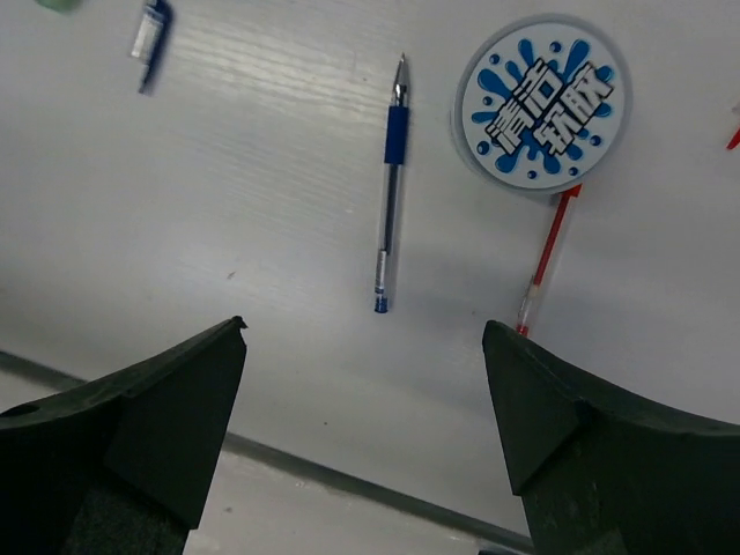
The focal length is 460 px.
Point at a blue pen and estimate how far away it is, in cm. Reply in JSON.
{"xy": [397, 133], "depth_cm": 23.6}
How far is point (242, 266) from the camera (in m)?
0.270
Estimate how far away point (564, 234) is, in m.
0.243
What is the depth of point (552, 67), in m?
0.162
